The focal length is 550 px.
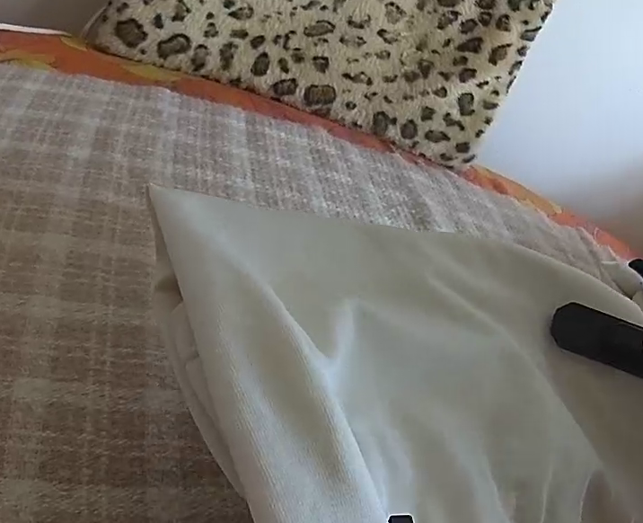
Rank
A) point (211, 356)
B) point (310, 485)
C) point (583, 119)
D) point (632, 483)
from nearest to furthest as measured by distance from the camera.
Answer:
point (310, 485) < point (211, 356) < point (632, 483) < point (583, 119)

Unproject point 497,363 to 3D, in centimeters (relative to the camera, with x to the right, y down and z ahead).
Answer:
(5.9, 3.3, 17.7)

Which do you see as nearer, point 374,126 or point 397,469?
point 397,469

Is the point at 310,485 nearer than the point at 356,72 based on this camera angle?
Yes

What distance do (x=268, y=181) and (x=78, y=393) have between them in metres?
0.198

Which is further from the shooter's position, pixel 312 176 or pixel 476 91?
pixel 476 91

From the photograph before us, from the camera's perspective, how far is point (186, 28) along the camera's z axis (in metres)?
0.408

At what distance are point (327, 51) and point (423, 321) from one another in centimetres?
34.0

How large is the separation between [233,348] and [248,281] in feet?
0.077

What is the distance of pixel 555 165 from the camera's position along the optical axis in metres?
0.703

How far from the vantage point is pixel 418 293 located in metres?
0.186

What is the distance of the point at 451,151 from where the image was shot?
516mm

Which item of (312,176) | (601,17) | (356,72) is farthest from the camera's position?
(601,17)

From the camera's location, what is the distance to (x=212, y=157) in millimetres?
335

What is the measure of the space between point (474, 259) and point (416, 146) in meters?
0.313

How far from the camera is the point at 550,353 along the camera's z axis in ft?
0.628

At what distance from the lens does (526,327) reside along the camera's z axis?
0.643 ft

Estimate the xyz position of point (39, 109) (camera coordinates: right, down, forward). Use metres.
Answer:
(-0.173, -0.103, 0.304)

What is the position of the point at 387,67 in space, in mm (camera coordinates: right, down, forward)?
(56, -176, 473)

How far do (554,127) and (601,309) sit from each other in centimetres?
52.9

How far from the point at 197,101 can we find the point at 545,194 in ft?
1.728

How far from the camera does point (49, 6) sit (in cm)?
45.2

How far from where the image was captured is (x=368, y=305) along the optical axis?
0.172m
